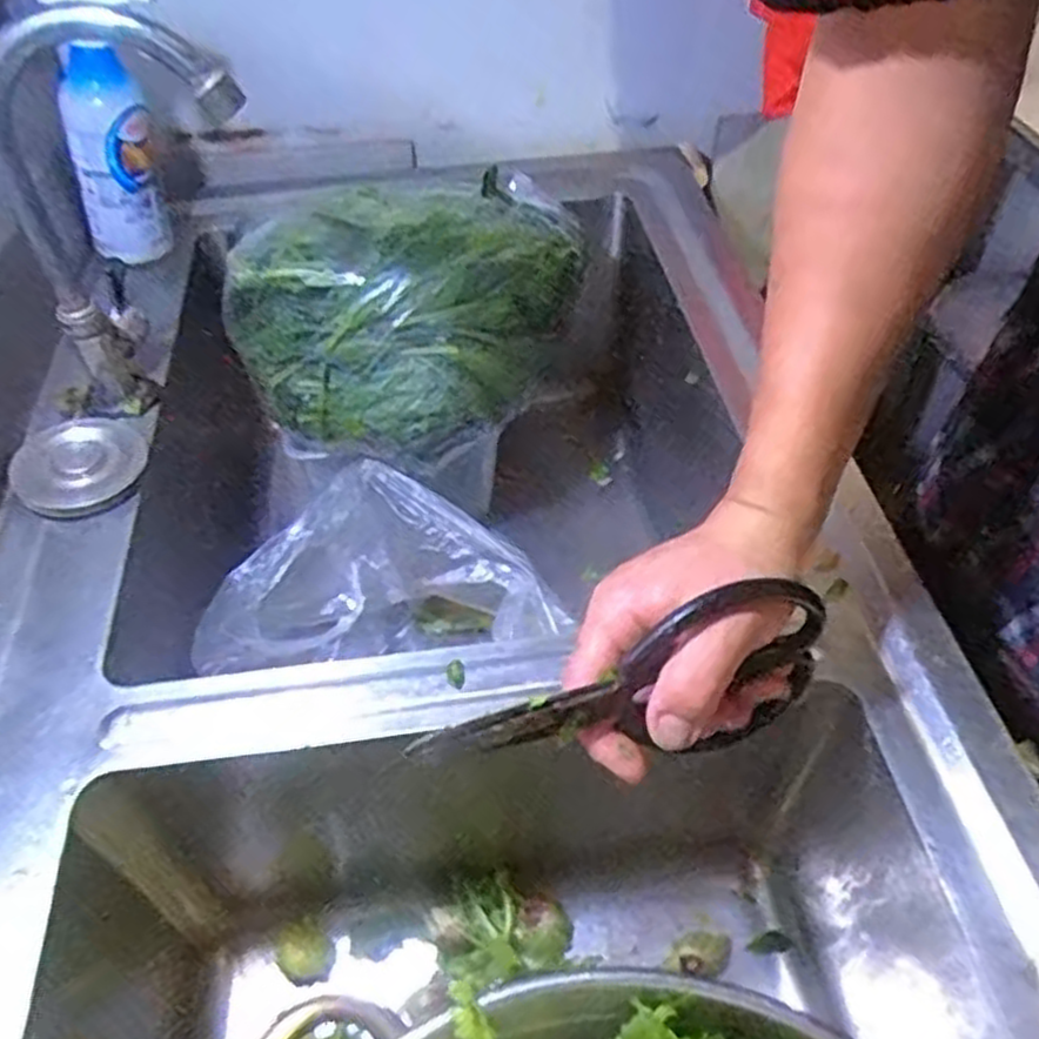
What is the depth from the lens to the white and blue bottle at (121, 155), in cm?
78.3
